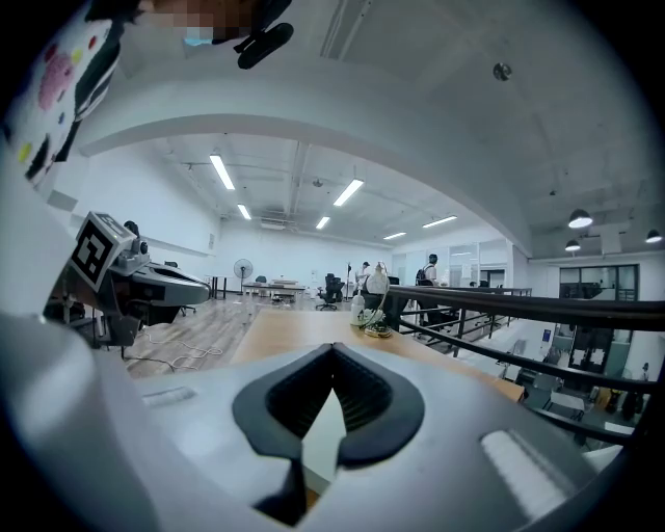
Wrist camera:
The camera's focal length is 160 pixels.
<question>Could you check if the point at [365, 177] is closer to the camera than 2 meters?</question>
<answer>No.</answer>
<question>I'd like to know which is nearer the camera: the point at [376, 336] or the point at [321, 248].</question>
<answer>point at [376, 336]</answer>
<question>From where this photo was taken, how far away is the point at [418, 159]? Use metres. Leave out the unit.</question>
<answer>1.26</answer>
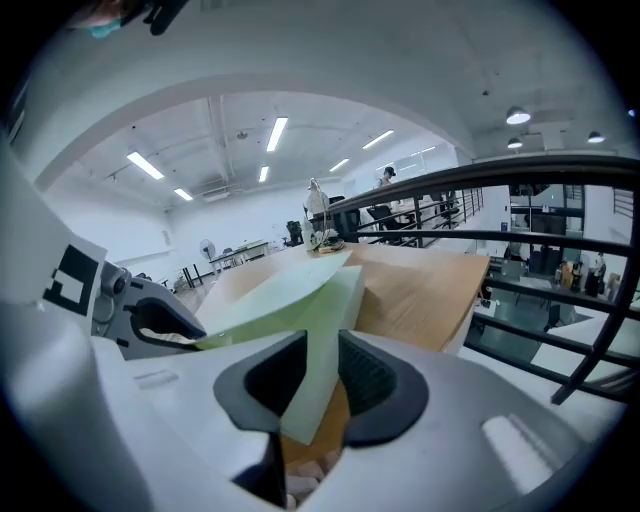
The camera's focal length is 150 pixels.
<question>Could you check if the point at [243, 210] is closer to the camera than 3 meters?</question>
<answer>No.</answer>
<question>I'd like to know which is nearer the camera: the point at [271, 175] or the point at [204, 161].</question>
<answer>point at [204, 161]</answer>
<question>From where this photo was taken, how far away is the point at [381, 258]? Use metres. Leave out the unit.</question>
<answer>0.52</answer>
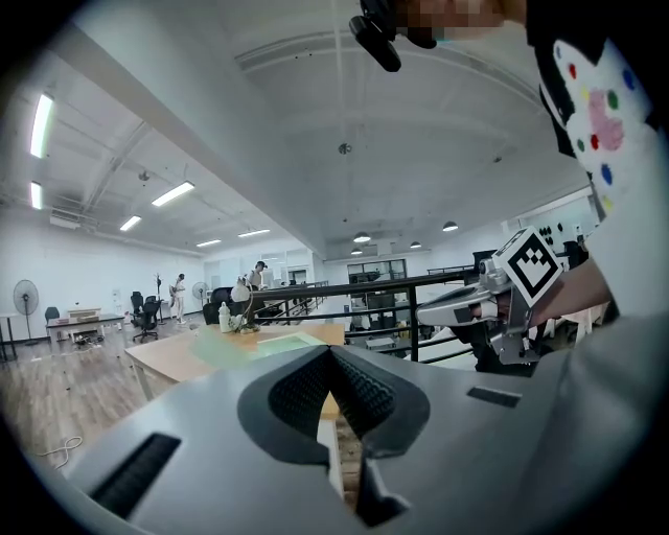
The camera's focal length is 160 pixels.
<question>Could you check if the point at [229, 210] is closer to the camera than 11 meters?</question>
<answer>Yes.</answer>
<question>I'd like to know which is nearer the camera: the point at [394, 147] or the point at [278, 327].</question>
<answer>point at [278, 327]</answer>
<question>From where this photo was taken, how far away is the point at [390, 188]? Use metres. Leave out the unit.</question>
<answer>4.17</answer>
